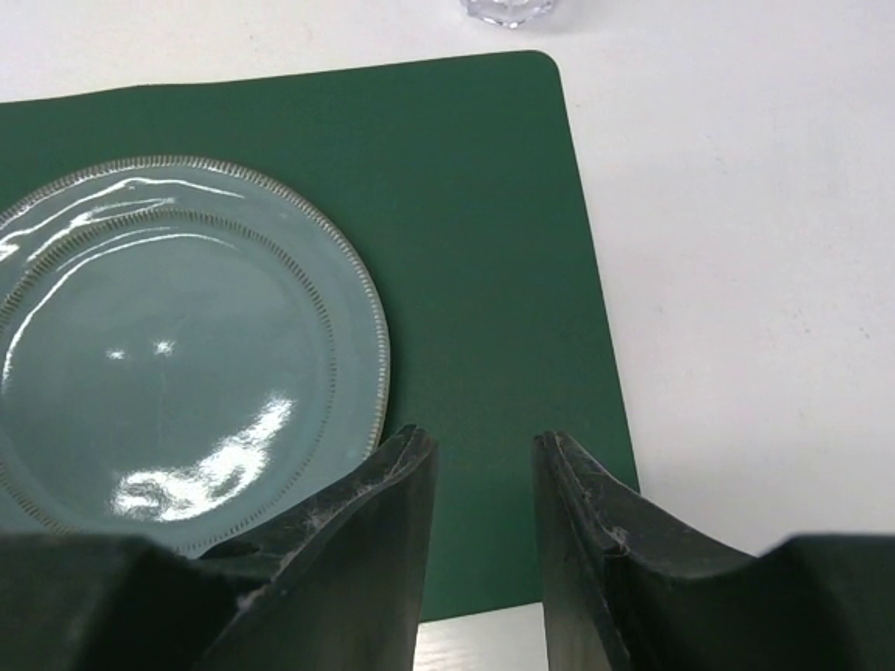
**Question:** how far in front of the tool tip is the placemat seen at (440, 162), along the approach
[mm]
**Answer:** Around 219 millimeters.

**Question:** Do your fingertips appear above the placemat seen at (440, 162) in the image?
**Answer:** No.

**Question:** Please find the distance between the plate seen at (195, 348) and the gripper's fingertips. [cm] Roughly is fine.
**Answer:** Around 21 centimeters.

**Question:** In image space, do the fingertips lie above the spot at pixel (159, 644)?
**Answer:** Yes.

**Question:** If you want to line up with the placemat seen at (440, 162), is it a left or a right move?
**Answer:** Left.

